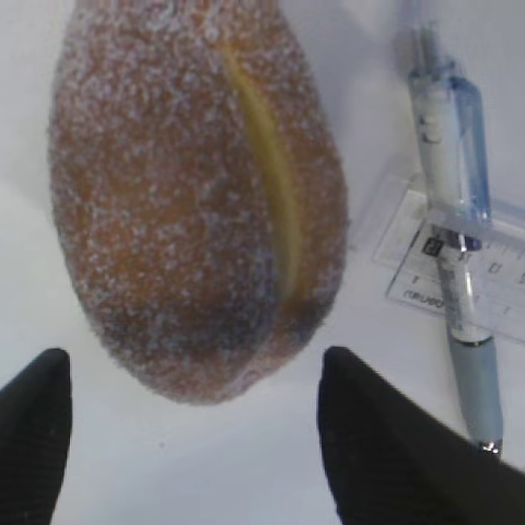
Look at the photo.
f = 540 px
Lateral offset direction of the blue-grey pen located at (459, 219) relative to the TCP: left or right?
right
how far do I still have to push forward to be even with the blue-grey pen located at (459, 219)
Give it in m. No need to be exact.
0.05
